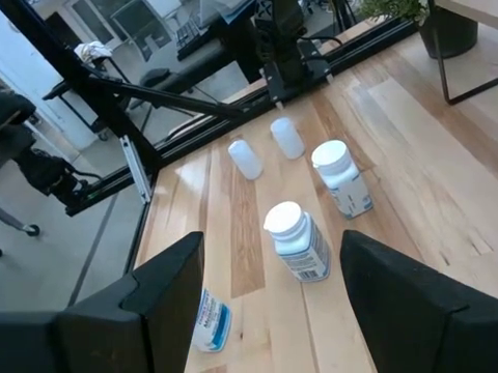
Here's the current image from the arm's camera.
In a nearest-first ordering of the small white-capped bottle at [299, 242] and the tiny bottle at [285, 135] by distance from the camera, would placing the tiny bottle at [285, 135] second be correct or wrong?
correct

Moving your eyes downward from the top of the picture, which do you hit first: the small white-capped bottle at [299, 242] or the tiny bottle at [285, 135]?
the tiny bottle

Suppose scene points in front of the lens get negative z values. Which object's z is the maximum of the two, the tiny bottle at [285, 135] or the small white-capped bottle at [299, 242]?
the small white-capped bottle

Compared with the tiny bottle at [285, 135], does the small white-capped bottle at [299, 242] have more room between it and the photo's top edge?
yes

